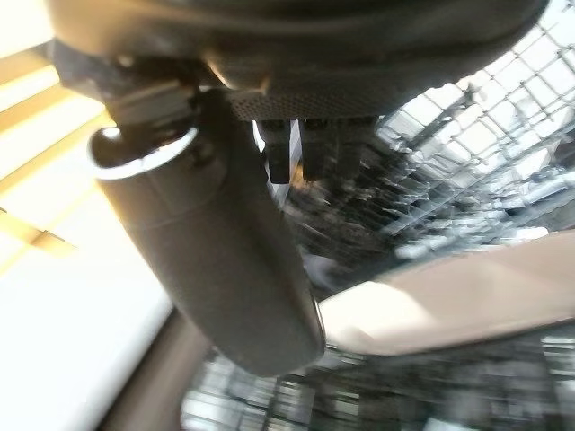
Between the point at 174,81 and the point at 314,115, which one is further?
the point at 314,115

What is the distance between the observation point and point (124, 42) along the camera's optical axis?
0.041 metres

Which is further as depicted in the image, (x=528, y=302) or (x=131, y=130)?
(x=528, y=302)

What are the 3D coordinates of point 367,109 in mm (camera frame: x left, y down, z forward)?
(-20, -30, 69)

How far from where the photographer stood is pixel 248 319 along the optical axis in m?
0.079

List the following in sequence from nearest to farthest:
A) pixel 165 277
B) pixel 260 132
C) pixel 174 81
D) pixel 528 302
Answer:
1. pixel 174 81
2. pixel 165 277
3. pixel 260 132
4. pixel 528 302

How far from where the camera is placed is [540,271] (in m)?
0.168

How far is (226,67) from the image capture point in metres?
0.051

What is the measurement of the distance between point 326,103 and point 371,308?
0.181 m

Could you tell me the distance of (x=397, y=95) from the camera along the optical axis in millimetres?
64

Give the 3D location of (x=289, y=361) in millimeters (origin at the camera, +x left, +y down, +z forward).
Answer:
(-1, 49, 97)

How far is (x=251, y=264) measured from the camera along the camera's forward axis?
66 mm

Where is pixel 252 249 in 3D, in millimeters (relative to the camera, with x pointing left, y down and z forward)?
(8, 6, 64)

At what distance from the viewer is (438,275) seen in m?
0.181

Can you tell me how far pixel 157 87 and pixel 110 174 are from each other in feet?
0.062

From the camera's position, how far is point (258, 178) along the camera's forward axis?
0.210 ft

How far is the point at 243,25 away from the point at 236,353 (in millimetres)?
94

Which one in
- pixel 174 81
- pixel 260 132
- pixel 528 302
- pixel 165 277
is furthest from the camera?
pixel 528 302

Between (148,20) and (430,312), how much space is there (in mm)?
223

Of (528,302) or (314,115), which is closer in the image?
(314,115)

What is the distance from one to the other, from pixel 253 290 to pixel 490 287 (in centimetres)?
18.0

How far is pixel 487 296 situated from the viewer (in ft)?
0.602
